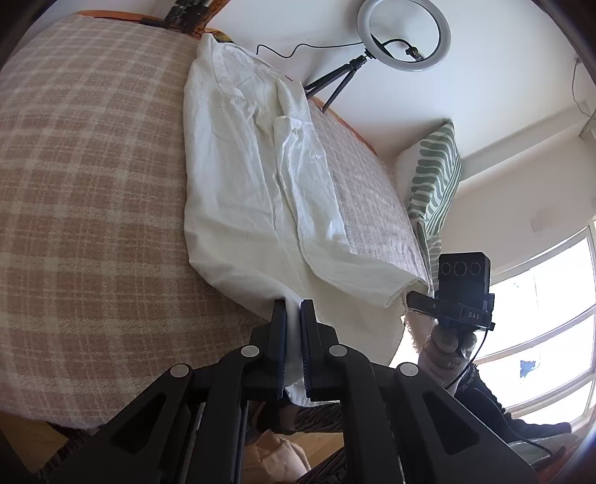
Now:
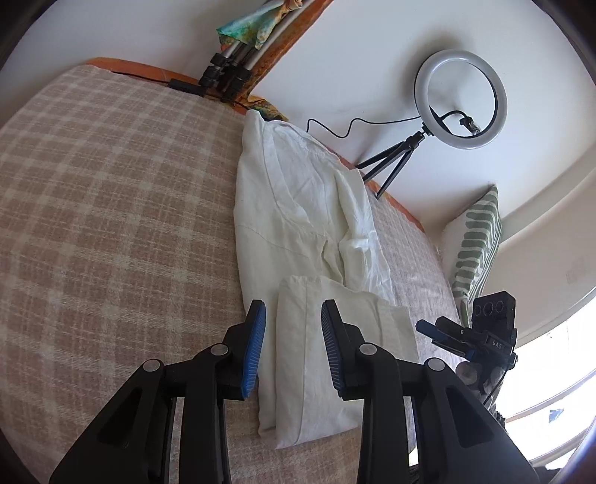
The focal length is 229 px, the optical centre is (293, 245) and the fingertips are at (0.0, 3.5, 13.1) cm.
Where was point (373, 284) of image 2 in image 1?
[305, 154]
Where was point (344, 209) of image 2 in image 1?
[280, 102]
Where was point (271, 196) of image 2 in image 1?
[214, 80]
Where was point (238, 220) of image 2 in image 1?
[187, 90]
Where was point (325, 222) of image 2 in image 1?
[261, 105]
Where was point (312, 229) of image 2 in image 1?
[245, 99]
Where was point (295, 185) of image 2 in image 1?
[237, 81]
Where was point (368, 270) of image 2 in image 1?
[298, 140]
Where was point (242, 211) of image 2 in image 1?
[190, 85]
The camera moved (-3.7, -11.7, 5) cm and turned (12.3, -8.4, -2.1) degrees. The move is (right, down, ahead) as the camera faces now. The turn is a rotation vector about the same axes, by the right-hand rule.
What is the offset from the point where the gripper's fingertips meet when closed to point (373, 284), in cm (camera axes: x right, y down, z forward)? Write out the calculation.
In image 1: (305, 154)
Lens distortion: too large to triangulate
Estimated depth ≈ 30.2 cm
Right of the camera ≈ 11.1 cm
Down from the camera ≈ 5.4 cm
Offset = (right, down, depth) - fingertips = (11.1, 5.4, 30.2) - (0.0, 3.5, 13.1) = (11.1, 1.9, 17.1) cm
Between the fingers? no
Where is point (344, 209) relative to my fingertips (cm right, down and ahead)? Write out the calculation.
In image 1: (280, 102)
Lens distortion: too large to triangulate
Estimated depth ≈ 33.9 cm
Right of the camera ≈ 7.6 cm
Down from the camera ≈ -5.5 cm
Offset = (right, down, depth) - fingertips = (7.6, -5.5, 33.9) - (0.0, 3.5, 13.1) = (7.6, -9.0, 20.8) cm
Between the fingers? no
